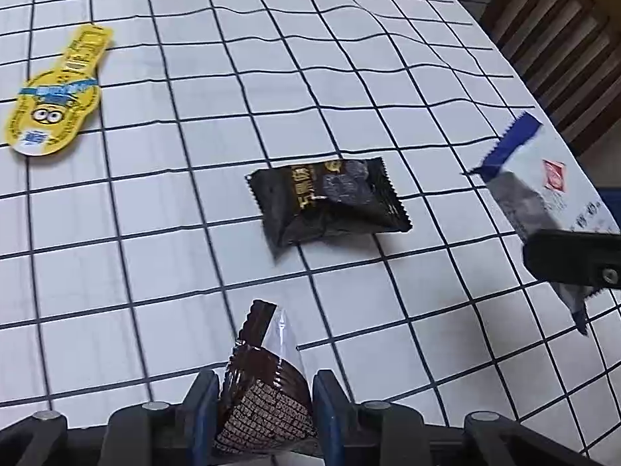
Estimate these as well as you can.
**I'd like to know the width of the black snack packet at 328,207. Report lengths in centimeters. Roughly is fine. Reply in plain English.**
To grasp the black snack packet at 328,207, the gripper must open about 4 centimeters.

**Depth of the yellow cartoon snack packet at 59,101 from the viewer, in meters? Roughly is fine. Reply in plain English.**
The yellow cartoon snack packet at 59,101 has a depth from the camera of 0.27 meters.

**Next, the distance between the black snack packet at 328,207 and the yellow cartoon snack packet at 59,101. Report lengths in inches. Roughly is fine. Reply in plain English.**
Going straight from the black snack packet at 328,207 to the yellow cartoon snack packet at 59,101 covers 7 inches.

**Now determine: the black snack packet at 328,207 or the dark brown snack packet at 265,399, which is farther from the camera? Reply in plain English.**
From the camera's viewpoint, the farther of the black snack packet at 328,207 and the dark brown snack packet at 265,399 is the black snack packet.

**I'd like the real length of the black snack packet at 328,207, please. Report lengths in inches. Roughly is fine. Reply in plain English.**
The estimate for the length of the black snack packet at 328,207 is 3 inches.

